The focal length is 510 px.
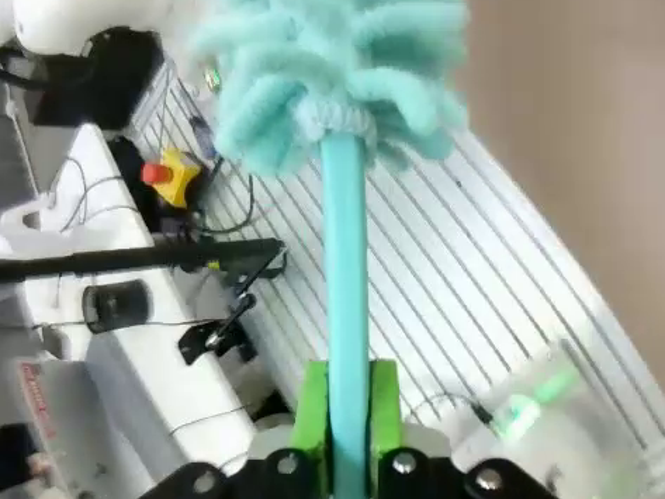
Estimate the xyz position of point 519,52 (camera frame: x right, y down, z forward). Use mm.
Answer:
(167, -176, 409)

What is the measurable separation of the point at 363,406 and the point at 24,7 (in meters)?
0.615

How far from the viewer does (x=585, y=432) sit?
19.22 inches

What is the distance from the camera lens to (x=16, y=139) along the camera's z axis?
133.47 inches

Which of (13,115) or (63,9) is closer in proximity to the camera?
(63,9)

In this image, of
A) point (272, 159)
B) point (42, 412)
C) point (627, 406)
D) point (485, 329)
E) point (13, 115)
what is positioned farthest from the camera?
point (13, 115)

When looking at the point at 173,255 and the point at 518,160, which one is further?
the point at 173,255

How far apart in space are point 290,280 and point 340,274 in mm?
656

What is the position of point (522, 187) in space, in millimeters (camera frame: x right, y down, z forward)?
(165, -54, 420)

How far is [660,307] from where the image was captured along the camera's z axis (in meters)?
0.354

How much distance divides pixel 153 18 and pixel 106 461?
77.2 centimetres

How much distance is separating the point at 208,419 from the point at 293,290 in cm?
24.6

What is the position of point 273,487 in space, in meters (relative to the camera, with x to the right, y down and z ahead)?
(-0.011, 0.046, 0.091)

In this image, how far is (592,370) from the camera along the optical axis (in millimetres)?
514

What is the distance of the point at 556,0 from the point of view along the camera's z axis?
15.08 inches

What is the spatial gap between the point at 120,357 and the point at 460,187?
0.672 metres

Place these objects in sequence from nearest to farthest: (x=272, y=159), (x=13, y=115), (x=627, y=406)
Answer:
(x=272, y=159), (x=627, y=406), (x=13, y=115)

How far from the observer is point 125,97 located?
2.101 metres

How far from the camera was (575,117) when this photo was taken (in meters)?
0.387

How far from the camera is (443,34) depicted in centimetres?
11.2

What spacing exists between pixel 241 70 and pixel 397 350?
1.928ft

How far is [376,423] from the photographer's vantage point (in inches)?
4.38
